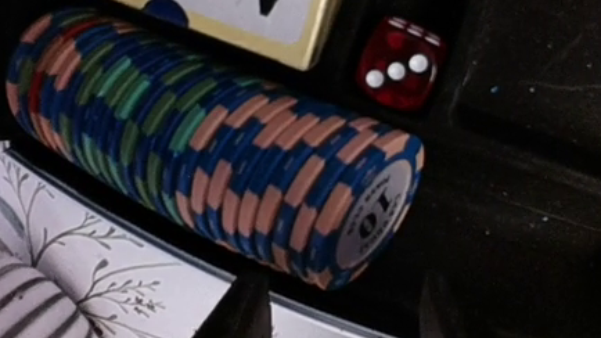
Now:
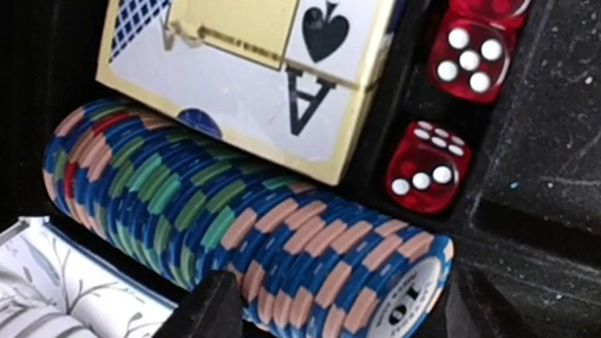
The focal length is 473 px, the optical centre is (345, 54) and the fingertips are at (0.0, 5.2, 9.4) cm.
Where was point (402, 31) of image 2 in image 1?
out of view
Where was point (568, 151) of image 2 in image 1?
[549, 53]
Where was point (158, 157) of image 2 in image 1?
[128, 58]
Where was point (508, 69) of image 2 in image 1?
out of view
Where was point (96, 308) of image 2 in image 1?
[61, 258]
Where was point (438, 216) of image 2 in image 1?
[414, 114]
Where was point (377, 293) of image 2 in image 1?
[352, 189]
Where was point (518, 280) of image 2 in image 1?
[502, 199]
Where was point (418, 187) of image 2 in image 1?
[394, 78]
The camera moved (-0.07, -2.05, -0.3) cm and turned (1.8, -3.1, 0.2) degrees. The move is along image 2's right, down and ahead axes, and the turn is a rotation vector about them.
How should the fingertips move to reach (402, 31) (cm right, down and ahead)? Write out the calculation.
Match in image 1: out of view, so can't triangulate
Depth by eye ≈ 9.9 cm
Right of the camera = (x − centre x) × depth ÷ focal length = (402 − 345) × 9.9 ÷ 473 = 1.2 cm
Down from the camera = (y − centre y) × depth ÷ focal length = (31 − 54) × 9.9 ÷ 473 = -0.5 cm
From the fingertips = (right, down, depth) − fingertips = (1.2, -0.5, 9.9) − (0.0, 5.2, 9.4) = (1.2, -5.7, 0.5) cm
Between the fingers? no
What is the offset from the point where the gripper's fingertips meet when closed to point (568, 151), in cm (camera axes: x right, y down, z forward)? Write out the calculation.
Match in image 1: (549, 53)
Lens distortion: too large to triangulate
Depth by eye ≈ 10.2 cm
Right of the camera ≈ 5.3 cm
Down from the camera ≈ 2.3 cm
From the fingertips = (right, down, depth) − fingertips = (5.3, 2.3, 10.2) − (0.0, 5.2, 9.4) = (5.3, -2.9, 0.8) cm
Between the fingers? no
